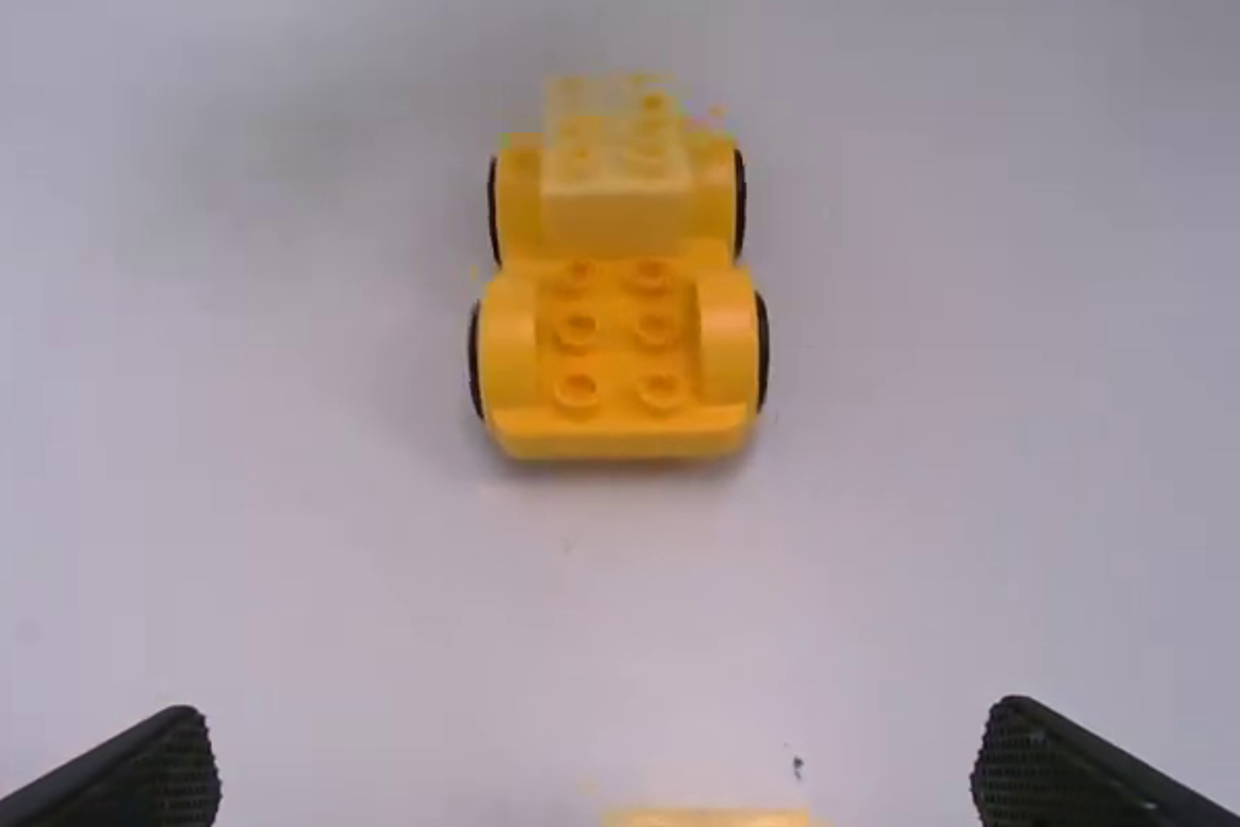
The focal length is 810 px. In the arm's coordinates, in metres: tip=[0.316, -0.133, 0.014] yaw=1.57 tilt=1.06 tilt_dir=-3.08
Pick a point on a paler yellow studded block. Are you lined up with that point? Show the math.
Paler yellow studded block: at (616, 197)
Spot straight below the gripper: (622, 806)
Offset right in the image ~ 0.003 m
Offset up in the image ~ 0.117 m
Image right, in the arm's axes = (cos(yaw), sin(yaw)) = (cos(1.57), sin(1.57)) = (0.001, 1.000)
Image up, in the arm's axes = (-sin(yaw), cos(yaw)) = (-1.000, 0.001)
Move = offset right * image right + offset up * image up = 0.003 * (0.001, 1.000) + 0.117 * (-1.000, 0.001) = (-0.117, 0.003) m
Target = tip + move = (0.316, -0.133) + (-0.117, 0.003) = (0.199, -0.130) m
Length of the move = sqrt((-0.117)**2 + 0.003**2) = 0.117 m
Lined up (within 0.02 m)? 0.117 >= 0.02, so no
